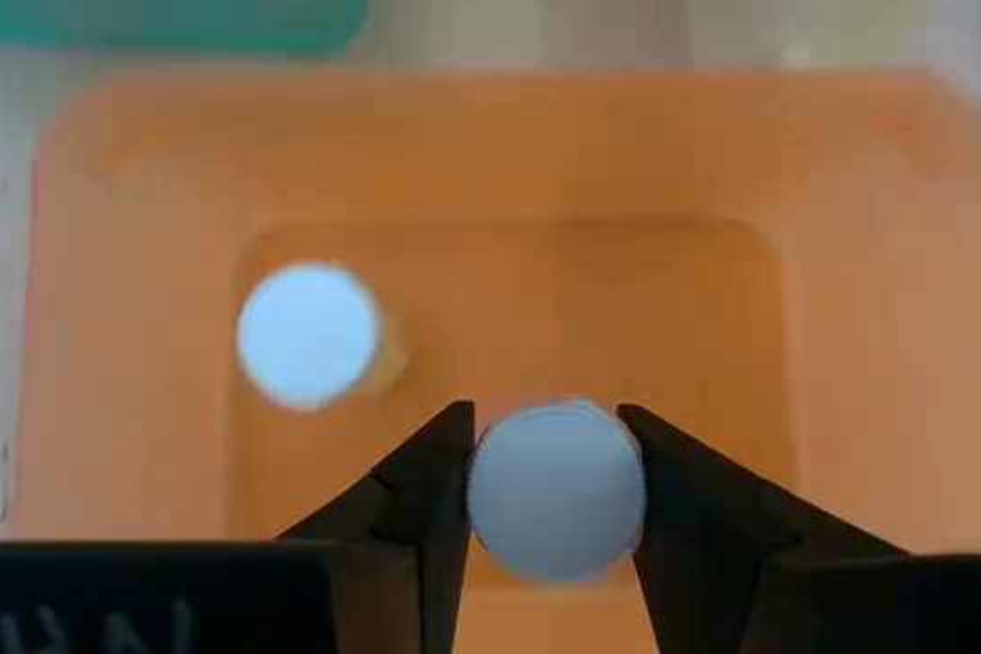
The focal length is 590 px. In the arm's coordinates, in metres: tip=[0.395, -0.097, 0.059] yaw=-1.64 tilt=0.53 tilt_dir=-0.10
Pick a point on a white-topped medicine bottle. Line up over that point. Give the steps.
White-topped medicine bottle: at (556, 495)
Where the gripper would land: (549, 436)
Gap right in the image ≈ -0.001 m
Gap up in the image ≈ -0.008 m
Image right, in the arm's axes = (cos(yaw), sin(yaw)) = (cos(-1.64), sin(-1.64)) = (-0.069, -0.998)
Image up, in the arm's axes = (-sin(yaw), cos(yaw)) = (0.998, -0.069)
Move = gap right · image right + gap up · image up = -0.001 · (-0.069, -0.998) + (-0.008) · (0.998, -0.069) = (-0.008, 0.002) m
New position = tip + move = (0.395, -0.097) + (-0.008, 0.002) = (0.387, -0.095) m
Distance to move = √((-0.008)² + 0.002²) = 0.008 m
Lined up to begin with (within 0.02 m)? 0.008 < 0.02, so yes
